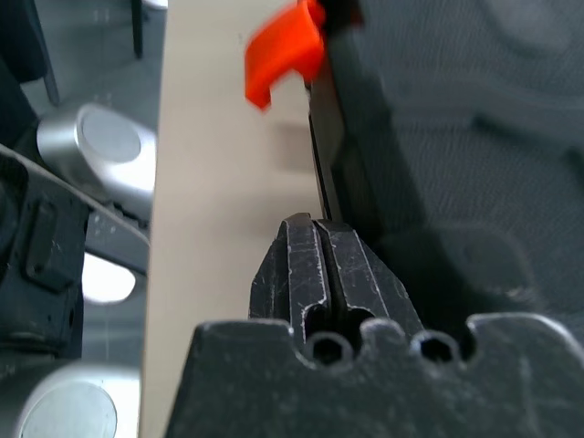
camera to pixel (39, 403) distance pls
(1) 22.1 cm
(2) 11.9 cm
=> (1) 22.1 cm
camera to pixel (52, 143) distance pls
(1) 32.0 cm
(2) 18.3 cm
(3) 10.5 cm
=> (1) 32.0 cm
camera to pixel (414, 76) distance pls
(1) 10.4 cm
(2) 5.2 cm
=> (1) 10.4 cm
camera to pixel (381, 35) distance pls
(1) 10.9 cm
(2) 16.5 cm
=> (1) 10.9 cm
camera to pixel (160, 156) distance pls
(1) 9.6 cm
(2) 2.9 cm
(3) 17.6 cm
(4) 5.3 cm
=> (3) 17.6 cm
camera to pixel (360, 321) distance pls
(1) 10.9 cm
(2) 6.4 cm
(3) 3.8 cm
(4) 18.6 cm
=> (2) 6.4 cm
